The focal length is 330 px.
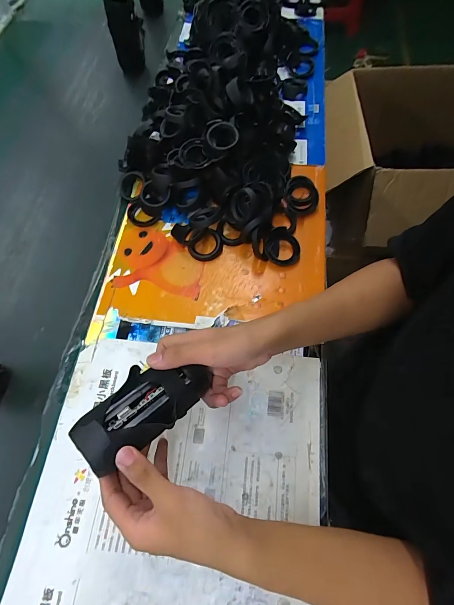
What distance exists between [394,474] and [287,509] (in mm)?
142

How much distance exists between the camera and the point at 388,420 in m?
0.376

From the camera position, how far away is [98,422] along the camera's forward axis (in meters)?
0.327

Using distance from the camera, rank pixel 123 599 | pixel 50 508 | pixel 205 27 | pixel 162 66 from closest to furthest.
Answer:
pixel 123 599
pixel 50 508
pixel 205 27
pixel 162 66

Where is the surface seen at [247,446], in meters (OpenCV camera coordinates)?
(0.028, 0.199, 0.444)

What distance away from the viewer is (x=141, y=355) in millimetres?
507

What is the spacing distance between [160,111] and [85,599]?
2.567 feet

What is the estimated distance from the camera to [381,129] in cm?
98.5

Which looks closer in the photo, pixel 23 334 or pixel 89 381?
pixel 89 381

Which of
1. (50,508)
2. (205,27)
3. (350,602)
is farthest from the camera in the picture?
(205,27)

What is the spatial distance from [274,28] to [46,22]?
2.363 ft

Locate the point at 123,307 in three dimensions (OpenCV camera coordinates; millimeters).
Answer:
(-171, 10, 544)

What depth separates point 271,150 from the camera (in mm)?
639

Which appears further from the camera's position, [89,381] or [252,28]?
[252,28]

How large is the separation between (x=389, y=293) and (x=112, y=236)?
0.478 metres

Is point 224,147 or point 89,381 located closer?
point 89,381

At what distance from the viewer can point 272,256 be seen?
0.571 metres

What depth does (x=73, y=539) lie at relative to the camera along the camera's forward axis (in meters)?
0.407

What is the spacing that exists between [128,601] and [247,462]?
203mm

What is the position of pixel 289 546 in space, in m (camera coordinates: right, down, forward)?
(0.063, 0.247, 0.322)

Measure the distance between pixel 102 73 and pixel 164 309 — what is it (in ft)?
2.617

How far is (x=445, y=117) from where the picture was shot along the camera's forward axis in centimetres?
100.1

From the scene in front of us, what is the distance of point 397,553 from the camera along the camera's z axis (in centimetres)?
33.8
